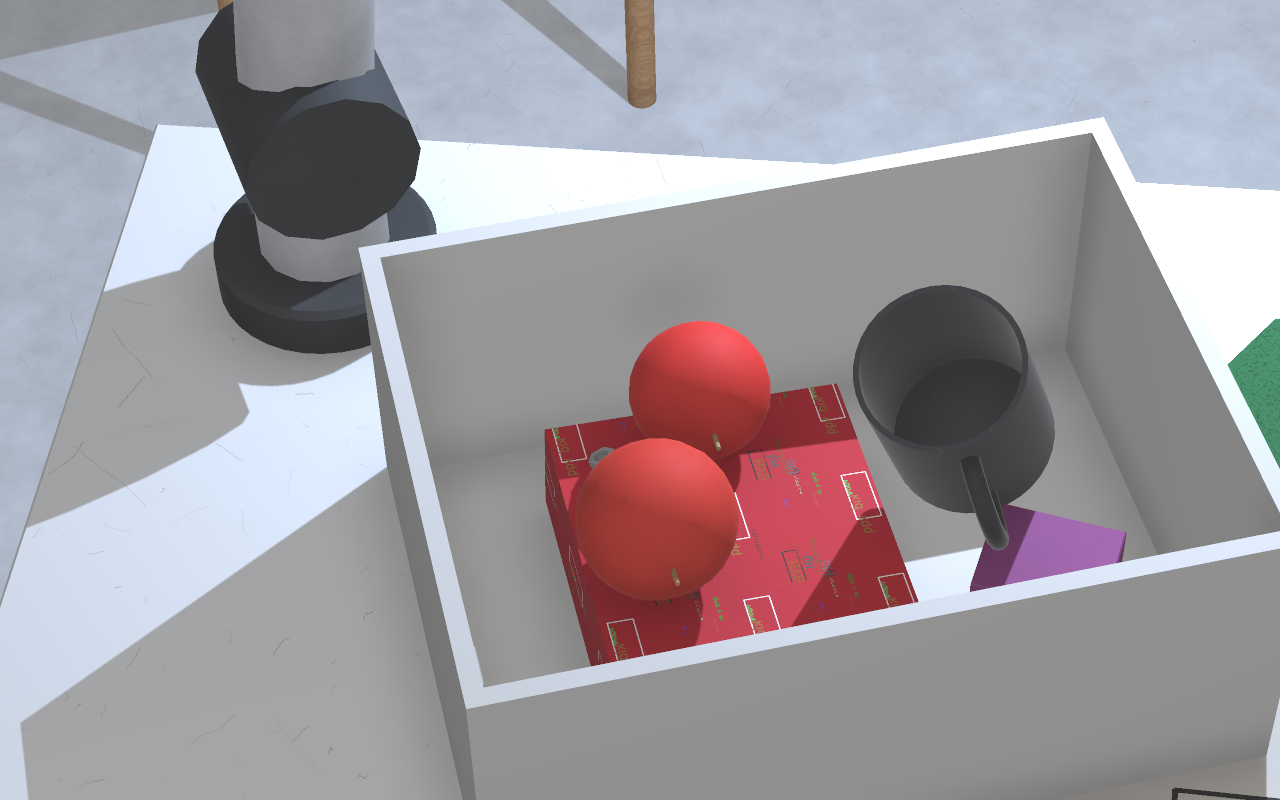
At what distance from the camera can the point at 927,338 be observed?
1.476 metres

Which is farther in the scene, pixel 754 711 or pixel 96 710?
pixel 96 710

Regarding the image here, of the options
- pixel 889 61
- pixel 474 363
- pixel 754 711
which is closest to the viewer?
pixel 754 711

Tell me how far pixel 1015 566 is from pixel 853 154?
4.587ft

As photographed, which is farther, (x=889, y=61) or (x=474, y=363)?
(x=889, y=61)

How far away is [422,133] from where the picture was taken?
2854 millimetres

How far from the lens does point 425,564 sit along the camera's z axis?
4.662 feet

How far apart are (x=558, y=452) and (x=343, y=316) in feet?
0.617

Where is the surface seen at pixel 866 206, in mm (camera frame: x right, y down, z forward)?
(120, -102, 1553)

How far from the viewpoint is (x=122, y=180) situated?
110.98 inches

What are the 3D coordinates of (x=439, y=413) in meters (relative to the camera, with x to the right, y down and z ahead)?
(-0.109, 0.007, 1.595)

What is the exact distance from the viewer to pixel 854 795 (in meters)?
1.427

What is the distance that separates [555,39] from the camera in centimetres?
294.3

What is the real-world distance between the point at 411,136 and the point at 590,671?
1.314 feet

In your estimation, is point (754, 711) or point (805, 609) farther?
point (805, 609)

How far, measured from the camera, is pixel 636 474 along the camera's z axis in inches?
56.33

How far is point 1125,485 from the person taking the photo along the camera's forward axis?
1.605 metres

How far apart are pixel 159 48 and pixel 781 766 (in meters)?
1.728

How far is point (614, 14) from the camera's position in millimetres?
2967

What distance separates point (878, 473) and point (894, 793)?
236mm

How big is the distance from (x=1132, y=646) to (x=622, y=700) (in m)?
0.249

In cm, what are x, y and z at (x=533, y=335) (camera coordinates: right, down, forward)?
(-5.7, -3.4, 156.7)

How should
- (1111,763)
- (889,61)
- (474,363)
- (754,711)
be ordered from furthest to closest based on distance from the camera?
(889,61)
(474,363)
(1111,763)
(754,711)
